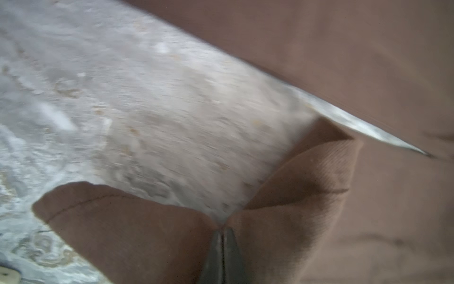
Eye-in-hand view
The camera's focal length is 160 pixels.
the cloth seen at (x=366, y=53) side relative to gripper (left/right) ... right
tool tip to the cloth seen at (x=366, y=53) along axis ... 0.171 meters
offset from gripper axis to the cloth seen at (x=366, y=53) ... right 0.190 meters; up 0.096 meters
